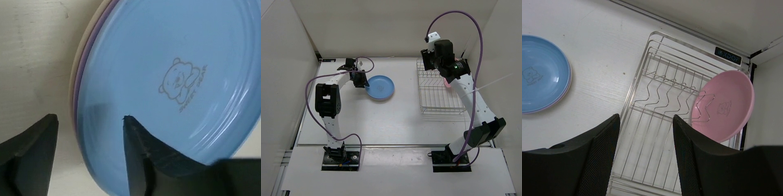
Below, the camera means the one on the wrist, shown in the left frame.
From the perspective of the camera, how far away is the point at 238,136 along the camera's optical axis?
254mm

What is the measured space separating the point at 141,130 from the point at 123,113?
0.236 feet

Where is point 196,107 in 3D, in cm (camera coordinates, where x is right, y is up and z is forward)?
(5.9, -0.8, 23.2)

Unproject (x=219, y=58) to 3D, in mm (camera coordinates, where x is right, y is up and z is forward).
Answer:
(75, 34, 220)

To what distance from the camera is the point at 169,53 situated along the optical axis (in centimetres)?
18.8

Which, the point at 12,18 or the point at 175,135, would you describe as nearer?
the point at 12,18

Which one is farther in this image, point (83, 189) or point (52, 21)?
point (83, 189)

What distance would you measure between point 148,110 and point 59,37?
9.0 cm

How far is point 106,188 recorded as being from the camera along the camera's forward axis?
17.2 centimetres

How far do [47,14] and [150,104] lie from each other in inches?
4.02

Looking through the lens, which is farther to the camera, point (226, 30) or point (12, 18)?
point (226, 30)

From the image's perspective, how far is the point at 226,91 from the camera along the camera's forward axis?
0.243 meters

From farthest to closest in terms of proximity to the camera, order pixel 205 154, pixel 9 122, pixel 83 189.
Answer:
pixel 205 154 → pixel 83 189 → pixel 9 122

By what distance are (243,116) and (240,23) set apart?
0.093 meters

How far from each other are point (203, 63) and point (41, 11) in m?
0.135

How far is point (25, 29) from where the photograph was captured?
0.145 metres

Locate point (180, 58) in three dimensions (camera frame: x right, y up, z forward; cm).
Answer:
(3.8, 3.1, 19.7)

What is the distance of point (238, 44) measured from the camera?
223 mm

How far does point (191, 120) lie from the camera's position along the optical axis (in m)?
0.235

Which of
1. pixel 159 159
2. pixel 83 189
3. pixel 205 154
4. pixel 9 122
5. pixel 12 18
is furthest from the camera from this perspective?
pixel 205 154

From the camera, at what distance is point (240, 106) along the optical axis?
9.98 inches

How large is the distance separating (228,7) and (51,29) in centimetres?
13.6

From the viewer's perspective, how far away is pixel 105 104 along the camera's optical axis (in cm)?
17.2
